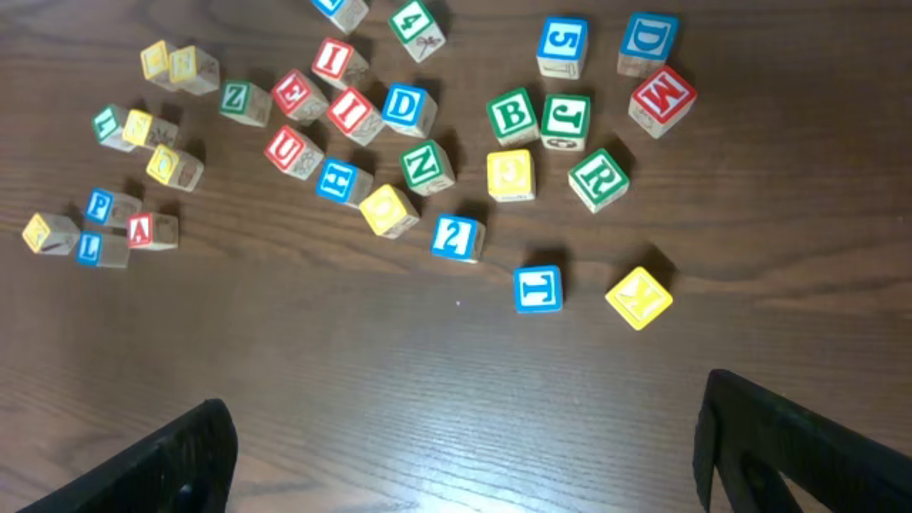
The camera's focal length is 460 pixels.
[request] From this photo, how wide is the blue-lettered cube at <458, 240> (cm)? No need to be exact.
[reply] 4 cm.
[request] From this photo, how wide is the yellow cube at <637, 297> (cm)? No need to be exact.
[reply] 3 cm.
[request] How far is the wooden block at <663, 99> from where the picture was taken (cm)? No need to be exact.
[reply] 30 cm.
